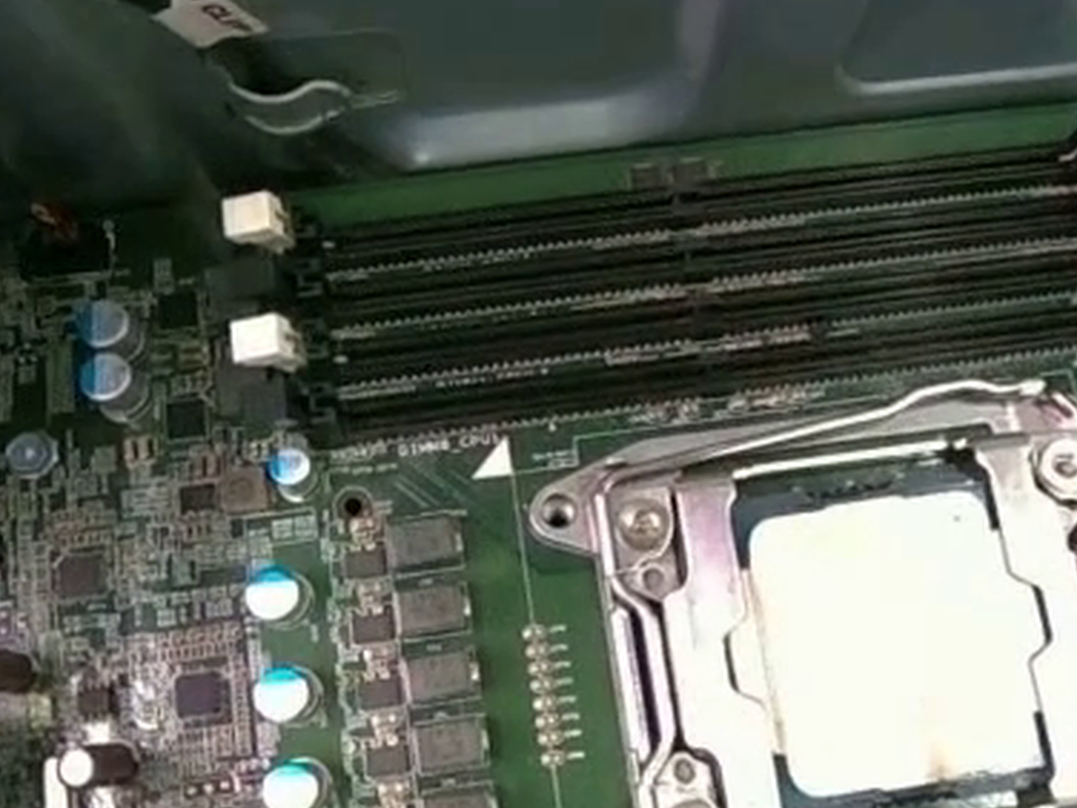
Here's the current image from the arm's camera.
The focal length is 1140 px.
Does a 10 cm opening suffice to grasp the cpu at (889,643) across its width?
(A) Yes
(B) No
A
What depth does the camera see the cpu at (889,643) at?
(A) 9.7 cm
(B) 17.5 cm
B
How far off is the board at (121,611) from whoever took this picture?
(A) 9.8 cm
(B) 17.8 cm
B
